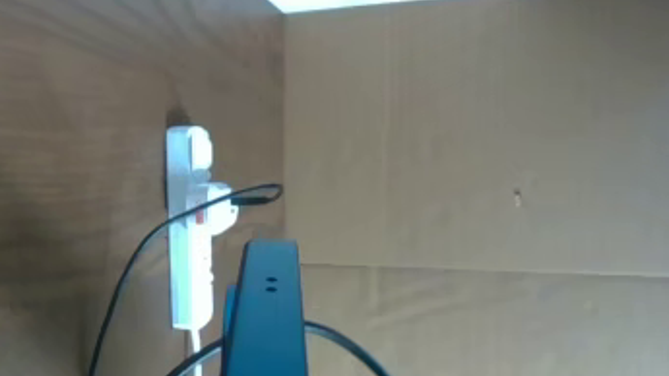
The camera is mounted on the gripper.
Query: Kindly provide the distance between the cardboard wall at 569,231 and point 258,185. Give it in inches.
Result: 17.7 in
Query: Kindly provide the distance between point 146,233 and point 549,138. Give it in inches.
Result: 24.2 in
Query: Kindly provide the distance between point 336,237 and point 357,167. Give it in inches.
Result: 4.5 in
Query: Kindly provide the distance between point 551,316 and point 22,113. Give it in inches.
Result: 31.0 in
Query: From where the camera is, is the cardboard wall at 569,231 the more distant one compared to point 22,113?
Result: yes
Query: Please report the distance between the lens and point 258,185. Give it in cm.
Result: 90.7 cm
